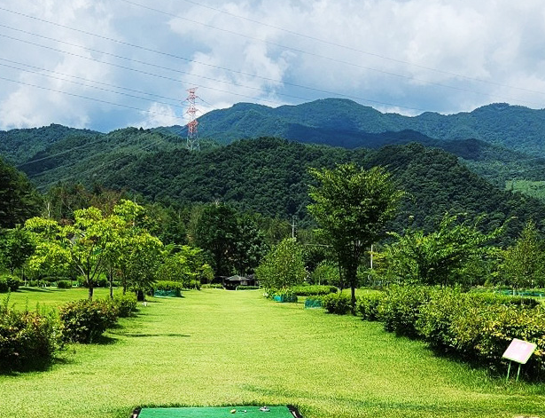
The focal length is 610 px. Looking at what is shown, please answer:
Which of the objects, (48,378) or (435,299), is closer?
(48,378)

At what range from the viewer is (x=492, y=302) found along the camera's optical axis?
14409mm

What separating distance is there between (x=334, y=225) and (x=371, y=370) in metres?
14.2

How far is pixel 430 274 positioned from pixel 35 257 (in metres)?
13.0

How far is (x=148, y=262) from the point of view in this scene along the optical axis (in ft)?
109

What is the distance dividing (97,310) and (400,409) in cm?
1085

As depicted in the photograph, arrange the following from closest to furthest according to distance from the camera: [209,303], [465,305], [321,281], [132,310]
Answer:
[465,305] → [132,310] → [209,303] → [321,281]

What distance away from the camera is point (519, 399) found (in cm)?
934

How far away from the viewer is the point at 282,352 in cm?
1532

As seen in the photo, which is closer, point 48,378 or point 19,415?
point 19,415

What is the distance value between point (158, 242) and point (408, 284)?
10473 mm

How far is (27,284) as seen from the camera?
48.0m

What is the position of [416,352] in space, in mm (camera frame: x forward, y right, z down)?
(14226, 3419, 3399)

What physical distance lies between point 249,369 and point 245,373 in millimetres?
505

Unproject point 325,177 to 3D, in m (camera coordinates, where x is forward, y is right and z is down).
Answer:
(26.65, 2.35, -1.40)

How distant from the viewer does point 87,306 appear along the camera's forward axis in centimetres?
1694

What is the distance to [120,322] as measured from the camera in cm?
2265

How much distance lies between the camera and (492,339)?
10851mm

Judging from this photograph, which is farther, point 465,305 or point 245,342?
point 245,342

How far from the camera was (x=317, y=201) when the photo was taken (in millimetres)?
27580

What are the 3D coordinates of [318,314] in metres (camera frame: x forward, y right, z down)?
(27.67, 2.11, 4.82)

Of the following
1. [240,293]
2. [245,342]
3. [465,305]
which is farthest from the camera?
[240,293]

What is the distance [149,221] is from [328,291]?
18.9m
